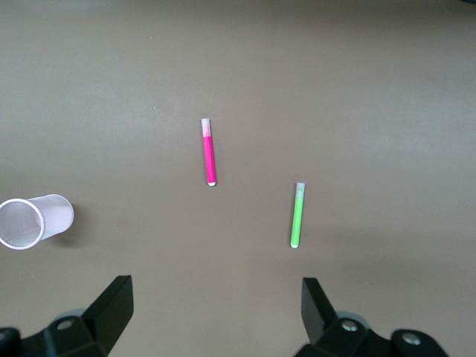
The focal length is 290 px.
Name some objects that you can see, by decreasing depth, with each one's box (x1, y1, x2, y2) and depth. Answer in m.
1. green marker: [291, 183, 305, 248]; 0.575 m
2. pink marker: [202, 118, 216, 186]; 0.566 m
3. white mesh cup: [0, 194, 74, 250]; 0.542 m

